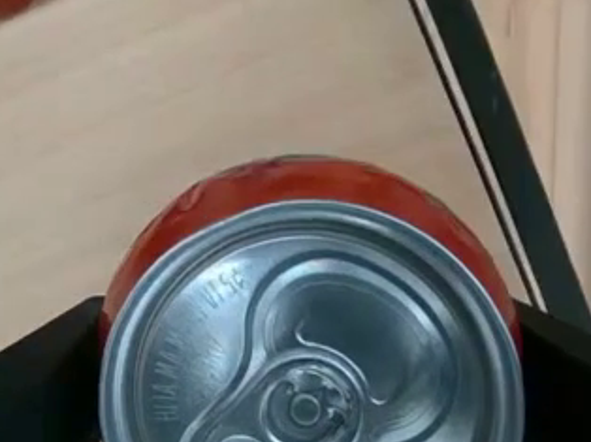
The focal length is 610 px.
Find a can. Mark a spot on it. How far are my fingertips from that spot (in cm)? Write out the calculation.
Where the fingertips would meet: at (305, 318), depth ≈ 10.9 cm
Can: at (313, 388), depth ≈ 8.3 cm
Forward = object depth - fingertip depth = 8.3 - 10.9 = -2.6 cm
Right of the fingertips ≈ -0.1 cm
Down from the fingertips ≈ 0.5 cm
Total distance = √(forward² + right² + down²) = √((-2.6)² + (-0.1)² + 0.5²) = 2.6 cm
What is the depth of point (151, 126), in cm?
19.6
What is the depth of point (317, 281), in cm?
8.2
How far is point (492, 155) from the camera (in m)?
0.162
